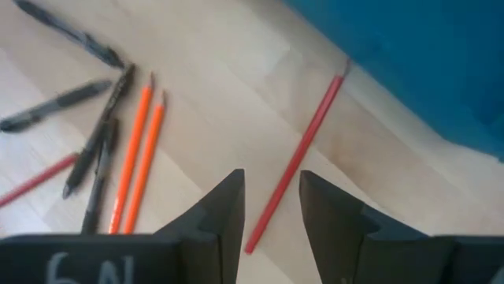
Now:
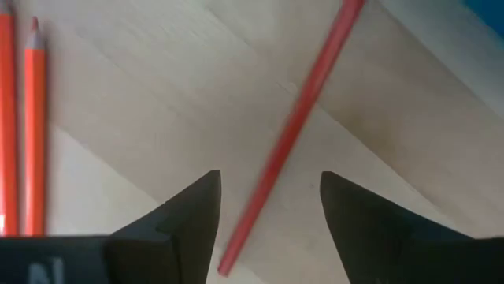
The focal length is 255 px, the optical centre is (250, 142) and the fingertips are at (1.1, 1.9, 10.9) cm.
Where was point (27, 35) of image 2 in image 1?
[157, 99]
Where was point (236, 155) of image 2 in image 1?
[263, 174]
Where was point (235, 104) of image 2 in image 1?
[266, 144]
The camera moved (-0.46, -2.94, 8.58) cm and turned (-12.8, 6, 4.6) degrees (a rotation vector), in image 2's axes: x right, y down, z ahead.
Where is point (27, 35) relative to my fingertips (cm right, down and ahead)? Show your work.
Match in image 1: (157, 99)
Lens distortion: small
Without the rotation = (157, 99) rotated by (12.8, -6, -4.6) degrees = (112, 43)
Parallax in x = 112 - 27 = 85 px
Pixels from centre = 112 - 250 = -138 px
Depth = (focal length · move right - pixels from centre · move ahead) / parallax = (255 · (-0.46) - (-138) · 8.58) / 85 = (-117.3 - (-1184.04)) / 85 = 1066.74 / 85 = 12.5 cm
Right of the camera ≈ -11.1 cm
Down from the camera ≈ -5.3 cm
From the fingertips = (right, down, depth) - fingertips = (-11.1, -5.3, 12.5) - (1.1, 1.9, 10.9) = (-12.2, -7.2, 1.6) cm
Between the fingers? no
